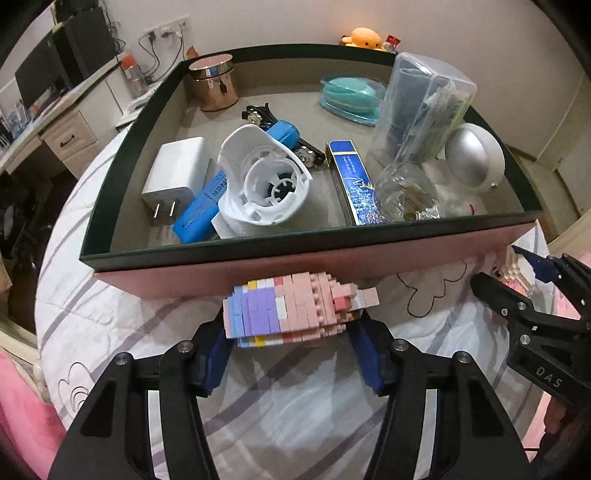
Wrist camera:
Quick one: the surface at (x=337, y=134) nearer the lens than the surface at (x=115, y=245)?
No
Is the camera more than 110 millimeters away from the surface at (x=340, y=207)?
Yes
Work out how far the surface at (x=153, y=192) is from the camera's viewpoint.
About 124 millimeters
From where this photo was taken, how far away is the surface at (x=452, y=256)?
About 112 millimeters
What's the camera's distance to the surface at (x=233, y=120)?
About 187 millimeters
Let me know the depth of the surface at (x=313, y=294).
About 76 millimeters
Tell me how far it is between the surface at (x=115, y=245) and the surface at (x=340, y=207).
About 135 millimeters
